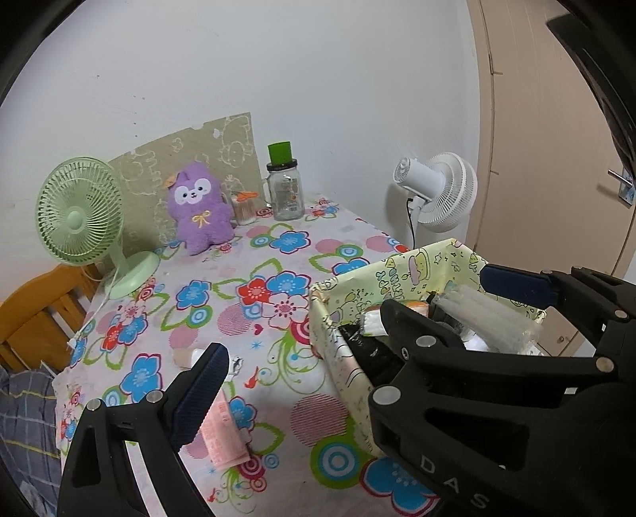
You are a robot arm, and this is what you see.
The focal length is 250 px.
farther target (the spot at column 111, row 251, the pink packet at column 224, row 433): the spot at column 111, row 251
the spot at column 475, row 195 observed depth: 61 cm
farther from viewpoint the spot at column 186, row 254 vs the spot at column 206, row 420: the spot at column 186, row 254
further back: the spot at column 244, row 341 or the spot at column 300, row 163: the spot at column 300, row 163
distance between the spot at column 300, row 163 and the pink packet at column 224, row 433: 67 cm
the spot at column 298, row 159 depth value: 64 cm
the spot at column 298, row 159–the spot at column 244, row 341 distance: 54 cm
